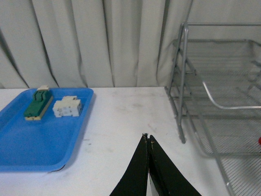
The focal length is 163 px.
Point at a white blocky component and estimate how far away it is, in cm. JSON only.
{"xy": [67, 107], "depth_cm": 49.3}
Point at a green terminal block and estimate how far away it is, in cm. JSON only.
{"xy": [37, 104], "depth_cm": 51.5}
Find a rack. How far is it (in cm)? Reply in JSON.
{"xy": [183, 101], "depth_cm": 43.9}
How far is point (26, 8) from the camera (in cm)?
47.4
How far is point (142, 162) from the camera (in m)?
0.07
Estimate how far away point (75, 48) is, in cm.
54.5
